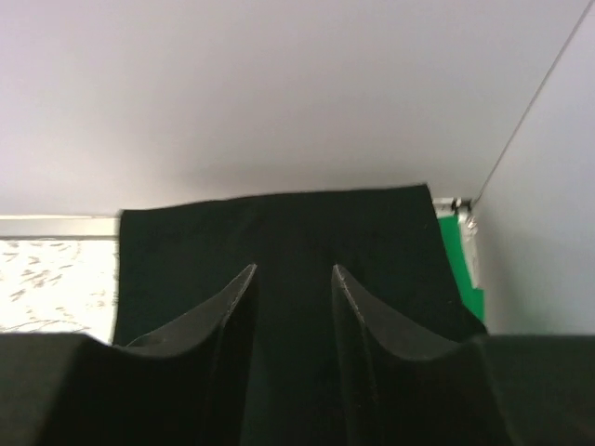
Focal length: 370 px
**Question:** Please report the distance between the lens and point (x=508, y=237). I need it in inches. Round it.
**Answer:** approx. 10 inches

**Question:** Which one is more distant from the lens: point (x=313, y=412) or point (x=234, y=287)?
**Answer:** point (x=313, y=412)

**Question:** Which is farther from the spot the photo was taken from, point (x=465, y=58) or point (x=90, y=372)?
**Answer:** point (x=465, y=58)

